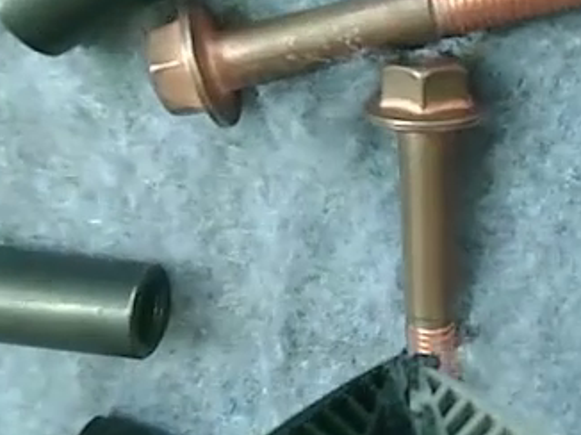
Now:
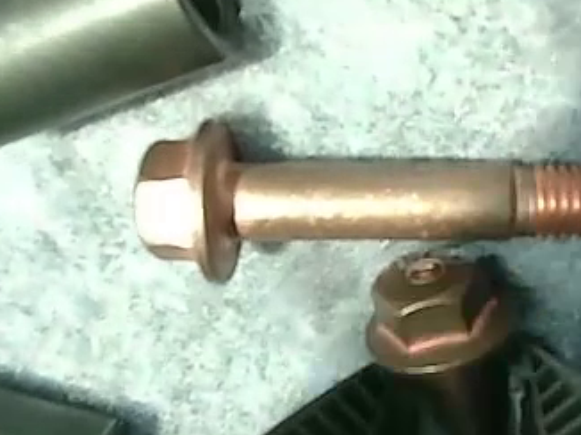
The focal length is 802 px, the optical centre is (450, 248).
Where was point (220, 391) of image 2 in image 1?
[237, 227]
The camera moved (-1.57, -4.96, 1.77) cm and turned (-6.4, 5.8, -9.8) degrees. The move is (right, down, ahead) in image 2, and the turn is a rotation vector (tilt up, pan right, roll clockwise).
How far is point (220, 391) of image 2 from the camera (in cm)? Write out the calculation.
Match in image 1: (237, 227)
Lens distortion: small
Corrected for the turn = (237, 227) rotated by (6.4, -5.8, 9.8) degrees = (159, 90)
Parallax in y = 90 - 391 = -301 px
Pixels from centre = 90 - 248 = -158 px
Depth = (focal length * move down - pixels from centre * move ahead) / parallax = (802 * (-4.96) - (-158) * 1.77) / (-301) = (-3977.92 - (-279.66)) / (-301) = -3698.26 / (-301) = 12.3 cm
